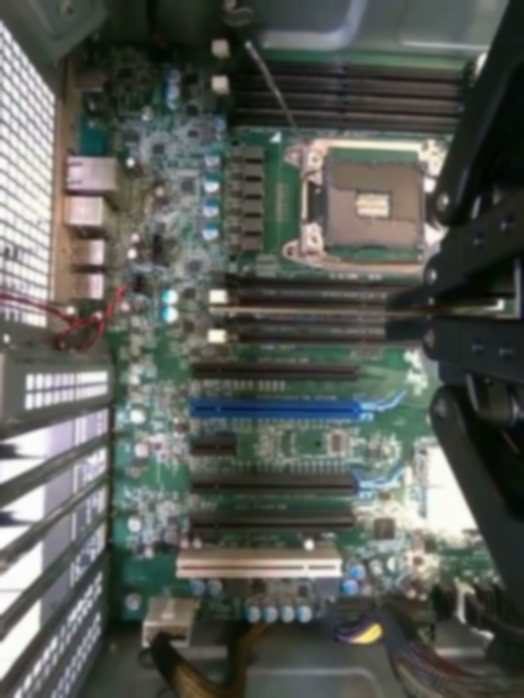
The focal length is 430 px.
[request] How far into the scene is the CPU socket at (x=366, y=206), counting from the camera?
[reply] About 24.4 cm
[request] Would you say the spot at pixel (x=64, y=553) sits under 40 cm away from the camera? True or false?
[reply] True
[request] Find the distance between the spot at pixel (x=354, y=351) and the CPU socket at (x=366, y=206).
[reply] About 8.3 cm
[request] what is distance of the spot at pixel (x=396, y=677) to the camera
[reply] About 16.6 cm
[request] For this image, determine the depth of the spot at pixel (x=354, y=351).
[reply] About 24.2 cm
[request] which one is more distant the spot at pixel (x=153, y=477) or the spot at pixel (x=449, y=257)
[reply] The spot at pixel (x=153, y=477)
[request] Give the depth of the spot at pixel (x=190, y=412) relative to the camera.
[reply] About 22.8 cm
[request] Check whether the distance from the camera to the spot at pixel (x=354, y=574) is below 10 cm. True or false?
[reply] False
